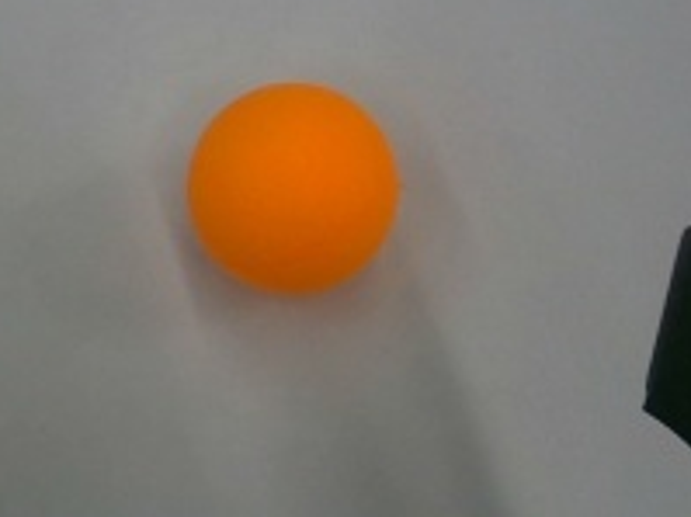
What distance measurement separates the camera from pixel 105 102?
0.556ft

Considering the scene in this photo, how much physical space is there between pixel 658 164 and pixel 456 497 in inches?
3.36

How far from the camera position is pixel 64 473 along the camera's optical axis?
0.483 feet

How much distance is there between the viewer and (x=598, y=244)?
0.564 ft

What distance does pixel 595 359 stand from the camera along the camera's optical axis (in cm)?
16.5

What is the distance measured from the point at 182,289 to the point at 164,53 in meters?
0.057

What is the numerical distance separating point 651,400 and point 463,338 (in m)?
0.069

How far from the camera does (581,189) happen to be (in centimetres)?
17.5

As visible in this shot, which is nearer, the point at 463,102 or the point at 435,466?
the point at 435,466

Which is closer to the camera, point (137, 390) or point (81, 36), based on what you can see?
point (137, 390)

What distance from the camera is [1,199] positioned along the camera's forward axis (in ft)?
0.528

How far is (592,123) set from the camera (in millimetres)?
179

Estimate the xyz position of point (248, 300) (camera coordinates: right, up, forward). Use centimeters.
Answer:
(-2.1, -0.9, 16.1)

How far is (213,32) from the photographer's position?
0.177 m

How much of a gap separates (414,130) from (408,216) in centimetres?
2.1

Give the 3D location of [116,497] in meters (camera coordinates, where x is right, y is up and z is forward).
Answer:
(-0.046, -0.049, 0.147)

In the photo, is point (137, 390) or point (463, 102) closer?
point (137, 390)

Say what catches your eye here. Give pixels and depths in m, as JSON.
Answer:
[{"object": "ball", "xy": [289, 185], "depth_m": 0.132}]
